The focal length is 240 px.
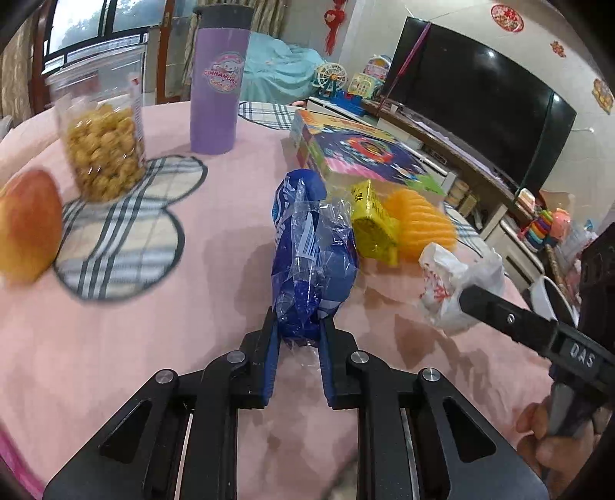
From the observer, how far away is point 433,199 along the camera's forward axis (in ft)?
0.833

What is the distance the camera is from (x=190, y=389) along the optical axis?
0.064m

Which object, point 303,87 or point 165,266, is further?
point 303,87

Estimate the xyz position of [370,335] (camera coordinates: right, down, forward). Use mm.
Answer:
(51, 56, 151)

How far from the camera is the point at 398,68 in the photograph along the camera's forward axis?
1.063m

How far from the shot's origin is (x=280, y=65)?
4.440ft

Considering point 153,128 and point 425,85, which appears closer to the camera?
point 153,128

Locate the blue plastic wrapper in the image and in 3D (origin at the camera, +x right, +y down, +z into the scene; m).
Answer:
(311,254), at (0.008, 0.001, 0.114)

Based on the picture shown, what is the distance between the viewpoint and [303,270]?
0.110m

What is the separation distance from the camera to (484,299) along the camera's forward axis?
10.5 centimetres

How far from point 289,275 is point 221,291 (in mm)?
60

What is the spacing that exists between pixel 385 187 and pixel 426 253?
0.348 feet

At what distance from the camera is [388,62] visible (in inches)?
47.55

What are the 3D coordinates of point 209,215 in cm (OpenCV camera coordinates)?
(-7.3, -3.2, 19.0)

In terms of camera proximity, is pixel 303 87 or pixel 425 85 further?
pixel 303 87

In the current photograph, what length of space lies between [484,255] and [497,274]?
0.216 meters

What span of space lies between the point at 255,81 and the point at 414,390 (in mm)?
1725

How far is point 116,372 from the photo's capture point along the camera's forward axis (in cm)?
9.2
